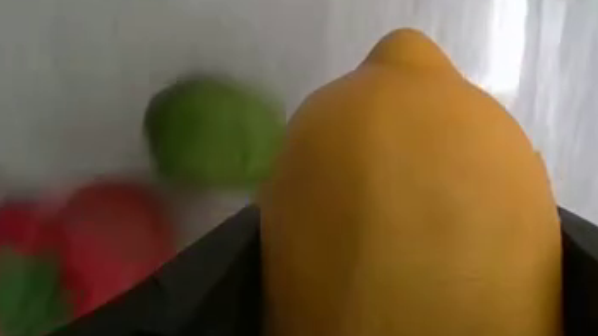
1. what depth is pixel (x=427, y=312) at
3 inches
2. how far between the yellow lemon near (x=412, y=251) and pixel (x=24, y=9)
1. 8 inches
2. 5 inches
1.
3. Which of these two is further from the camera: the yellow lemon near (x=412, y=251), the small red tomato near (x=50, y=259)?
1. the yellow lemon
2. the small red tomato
2.
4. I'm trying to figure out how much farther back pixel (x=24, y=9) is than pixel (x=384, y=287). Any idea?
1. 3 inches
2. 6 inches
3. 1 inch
2.
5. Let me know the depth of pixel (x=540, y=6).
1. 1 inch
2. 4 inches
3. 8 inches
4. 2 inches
3.
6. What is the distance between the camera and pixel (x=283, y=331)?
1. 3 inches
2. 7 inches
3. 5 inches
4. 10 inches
1.
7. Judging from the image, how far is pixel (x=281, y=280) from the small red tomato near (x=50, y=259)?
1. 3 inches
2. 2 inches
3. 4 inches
3.
